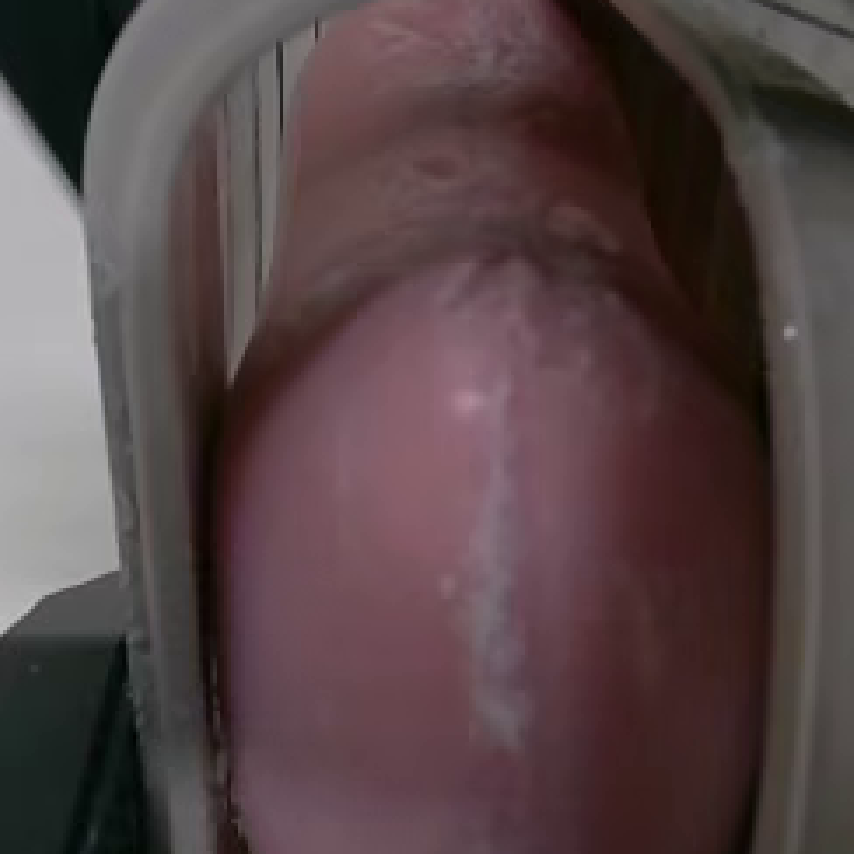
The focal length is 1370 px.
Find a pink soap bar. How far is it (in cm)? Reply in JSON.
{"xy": [491, 484], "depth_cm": 5.4}
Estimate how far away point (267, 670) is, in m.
0.06
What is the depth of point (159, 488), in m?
0.06
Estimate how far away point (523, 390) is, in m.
0.06
